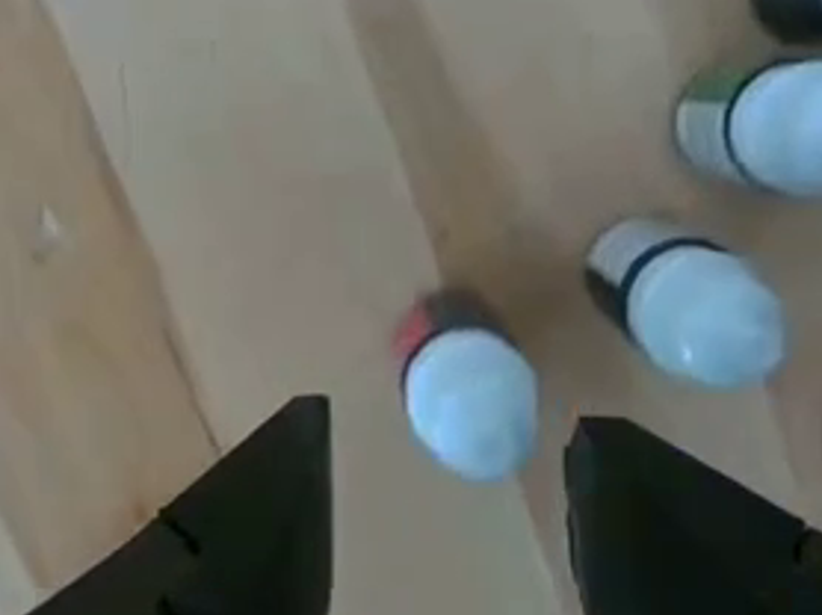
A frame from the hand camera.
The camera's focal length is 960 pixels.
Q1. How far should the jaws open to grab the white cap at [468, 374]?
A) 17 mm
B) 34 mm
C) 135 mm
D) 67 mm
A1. A) 17 mm

